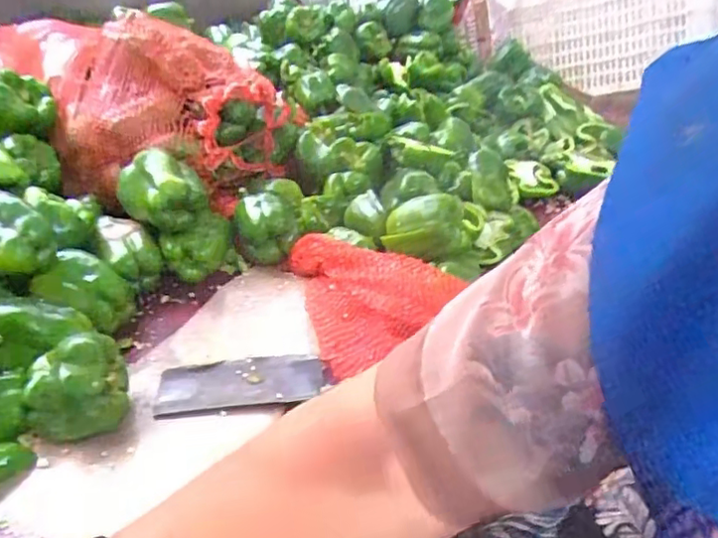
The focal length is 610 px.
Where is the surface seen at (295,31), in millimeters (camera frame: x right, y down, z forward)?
(-134, -501, 1272)

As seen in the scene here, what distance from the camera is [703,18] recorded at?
1.536 meters

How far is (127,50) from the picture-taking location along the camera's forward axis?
2.904 feet

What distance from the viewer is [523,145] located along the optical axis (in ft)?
3.647

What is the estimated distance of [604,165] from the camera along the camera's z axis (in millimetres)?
1080

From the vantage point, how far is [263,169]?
36.61 inches

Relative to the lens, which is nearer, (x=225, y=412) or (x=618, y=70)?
(x=225, y=412)

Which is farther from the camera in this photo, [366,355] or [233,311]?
[233,311]

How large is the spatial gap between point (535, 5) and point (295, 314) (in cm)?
133.1

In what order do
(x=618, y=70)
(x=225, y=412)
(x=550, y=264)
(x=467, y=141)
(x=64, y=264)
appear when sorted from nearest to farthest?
(x=550, y=264), (x=225, y=412), (x=64, y=264), (x=467, y=141), (x=618, y=70)

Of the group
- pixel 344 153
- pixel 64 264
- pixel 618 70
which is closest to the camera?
pixel 64 264

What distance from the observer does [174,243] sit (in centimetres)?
74.1

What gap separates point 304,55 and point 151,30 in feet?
1.388

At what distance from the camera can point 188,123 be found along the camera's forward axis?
846 millimetres

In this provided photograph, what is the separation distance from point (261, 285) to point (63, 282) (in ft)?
0.771

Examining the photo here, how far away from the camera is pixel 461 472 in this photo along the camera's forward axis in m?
0.266

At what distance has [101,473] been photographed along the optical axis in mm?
512

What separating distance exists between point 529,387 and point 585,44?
171.0cm

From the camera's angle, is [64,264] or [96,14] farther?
[96,14]

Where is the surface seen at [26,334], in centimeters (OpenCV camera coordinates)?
(-32.6, 6.4, 57.8)

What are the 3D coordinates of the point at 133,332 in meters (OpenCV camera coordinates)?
(-0.256, 0.072, 0.677)

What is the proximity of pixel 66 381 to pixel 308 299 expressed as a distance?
0.279 m
